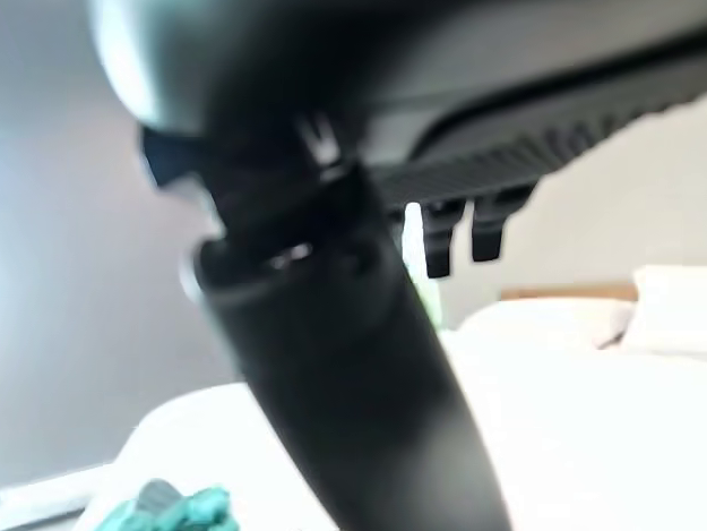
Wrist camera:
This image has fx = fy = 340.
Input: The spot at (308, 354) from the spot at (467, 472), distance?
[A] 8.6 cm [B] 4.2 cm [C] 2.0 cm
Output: B
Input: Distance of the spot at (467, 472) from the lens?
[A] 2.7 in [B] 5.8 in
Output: A
